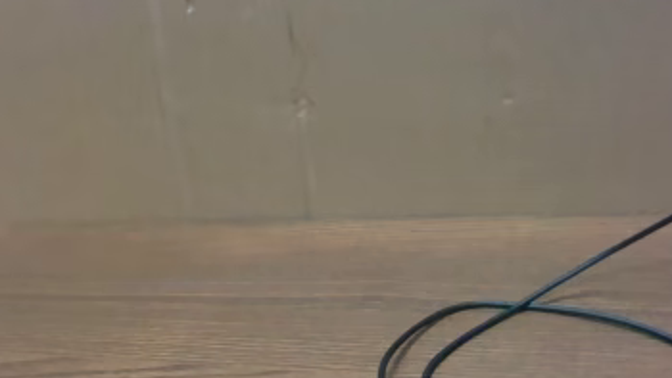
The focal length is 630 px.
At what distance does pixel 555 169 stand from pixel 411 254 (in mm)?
159

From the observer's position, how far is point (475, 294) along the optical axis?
488 millimetres

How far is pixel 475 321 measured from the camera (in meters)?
0.452

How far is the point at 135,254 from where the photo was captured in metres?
0.617

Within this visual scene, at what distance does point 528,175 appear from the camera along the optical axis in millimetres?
604

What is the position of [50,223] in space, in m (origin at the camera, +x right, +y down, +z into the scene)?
(-0.345, 0.041, 0.725)

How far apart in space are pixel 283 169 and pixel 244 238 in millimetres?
82

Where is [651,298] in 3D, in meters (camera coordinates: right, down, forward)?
(0.226, 0.080, 0.462)

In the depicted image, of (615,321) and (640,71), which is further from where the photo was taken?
(640,71)

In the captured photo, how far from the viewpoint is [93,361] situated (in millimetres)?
444

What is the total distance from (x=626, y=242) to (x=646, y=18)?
18.4 cm

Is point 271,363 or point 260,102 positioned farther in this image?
point 260,102

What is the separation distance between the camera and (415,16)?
578 millimetres

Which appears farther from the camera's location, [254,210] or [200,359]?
[254,210]

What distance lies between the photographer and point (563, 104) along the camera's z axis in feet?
1.895

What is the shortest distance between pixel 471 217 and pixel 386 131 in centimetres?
11.9

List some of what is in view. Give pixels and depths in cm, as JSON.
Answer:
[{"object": "plain brown wall", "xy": [442, 56], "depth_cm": 58.4}]

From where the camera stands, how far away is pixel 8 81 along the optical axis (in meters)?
0.676
